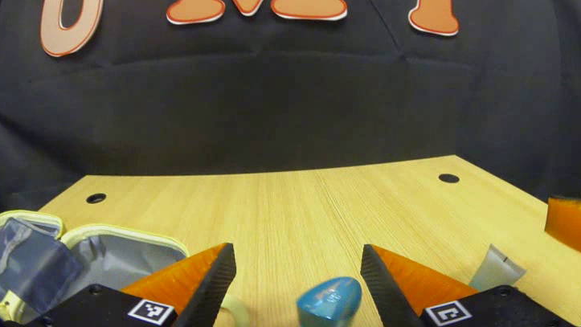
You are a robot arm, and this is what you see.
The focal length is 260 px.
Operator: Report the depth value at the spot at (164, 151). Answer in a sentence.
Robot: The camera is separated from the spot at (164, 151) by 58.4 centimetres.
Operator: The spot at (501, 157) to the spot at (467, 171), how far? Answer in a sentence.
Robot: The spot at (501, 157) and the spot at (467, 171) are 32.4 centimetres apart.
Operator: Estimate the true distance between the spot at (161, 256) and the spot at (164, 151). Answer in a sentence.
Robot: In the real scene, the spot at (161, 256) and the spot at (164, 151) are separated by 36.3 centimetres, point to point.
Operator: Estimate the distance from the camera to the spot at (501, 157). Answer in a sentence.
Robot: By my estimate, the spot at (501, 157) is 70.2 centimetres from the camera.
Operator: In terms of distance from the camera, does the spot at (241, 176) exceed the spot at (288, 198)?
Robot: yes
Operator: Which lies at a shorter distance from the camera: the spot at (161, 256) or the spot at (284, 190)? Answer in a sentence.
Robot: Comparing the spot at (161, 256) with the spot at (284, 190), the nearer to the camera is the spot at (161, 256).
